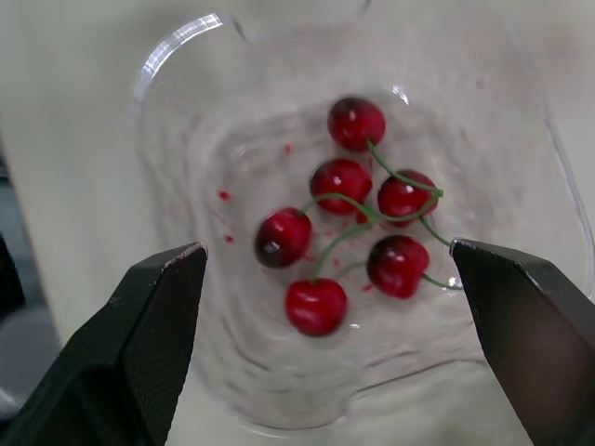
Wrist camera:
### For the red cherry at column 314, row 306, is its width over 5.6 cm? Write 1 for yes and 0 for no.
0

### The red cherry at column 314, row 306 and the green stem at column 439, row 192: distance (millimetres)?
84 mm

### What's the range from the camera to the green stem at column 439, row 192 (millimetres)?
182 mm

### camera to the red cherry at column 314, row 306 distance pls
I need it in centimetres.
18 cm

